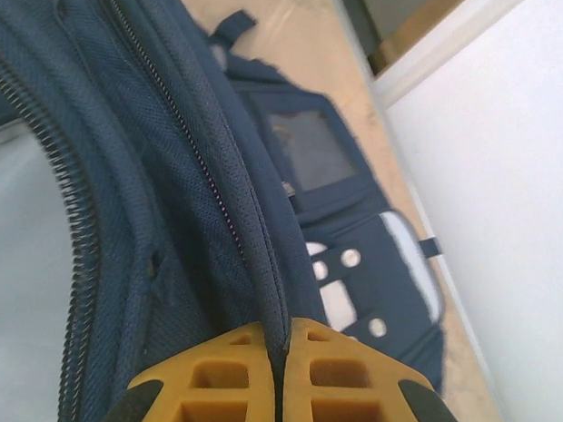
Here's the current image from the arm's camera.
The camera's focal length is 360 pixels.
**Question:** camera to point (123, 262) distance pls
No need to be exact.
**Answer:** 0.08 metres

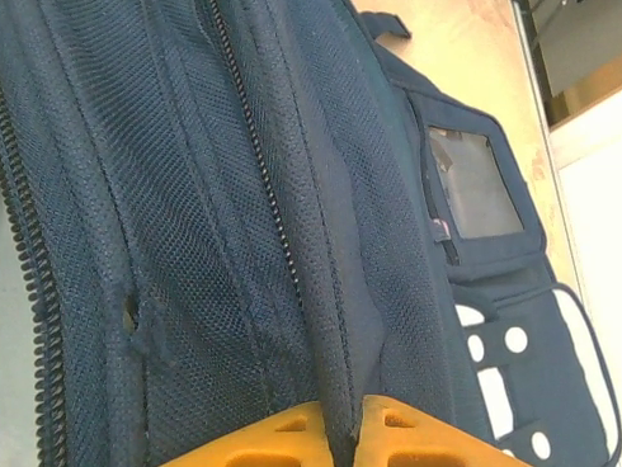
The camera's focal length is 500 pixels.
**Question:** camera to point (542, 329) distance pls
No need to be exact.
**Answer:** 0.33 metres

